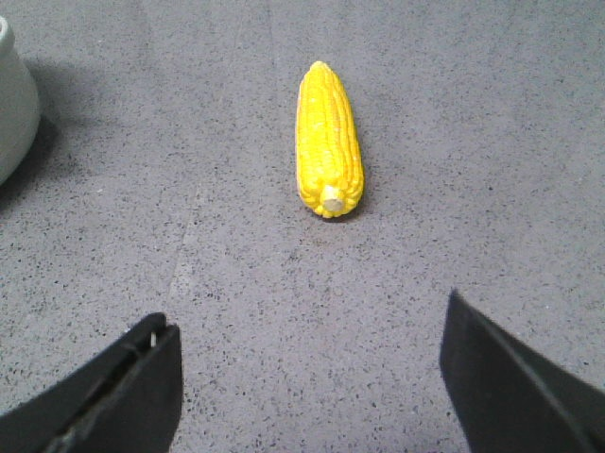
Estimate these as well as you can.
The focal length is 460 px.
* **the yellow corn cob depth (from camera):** 33.7 cm
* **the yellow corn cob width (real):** 4.7 cm
